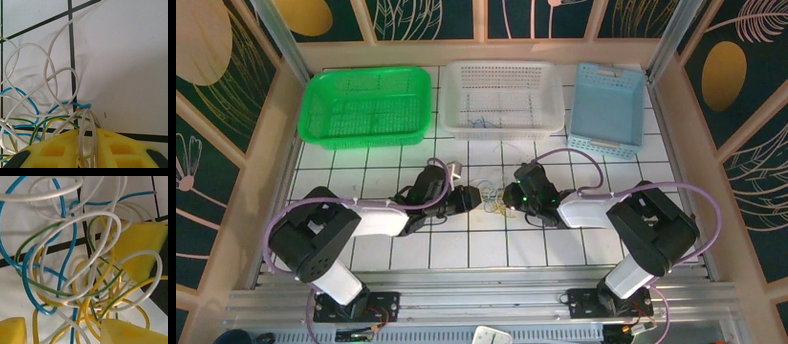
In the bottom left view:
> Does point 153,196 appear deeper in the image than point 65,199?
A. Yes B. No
A
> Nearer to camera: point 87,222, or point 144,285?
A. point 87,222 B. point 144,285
B
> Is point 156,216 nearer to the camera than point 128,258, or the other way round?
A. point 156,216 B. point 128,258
B
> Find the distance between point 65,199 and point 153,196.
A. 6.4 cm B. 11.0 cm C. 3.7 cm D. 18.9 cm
B
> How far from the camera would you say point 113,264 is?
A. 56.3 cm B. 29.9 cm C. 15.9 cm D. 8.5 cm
C
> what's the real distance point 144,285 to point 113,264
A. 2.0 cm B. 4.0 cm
A
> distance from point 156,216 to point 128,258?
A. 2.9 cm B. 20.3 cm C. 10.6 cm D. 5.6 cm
C
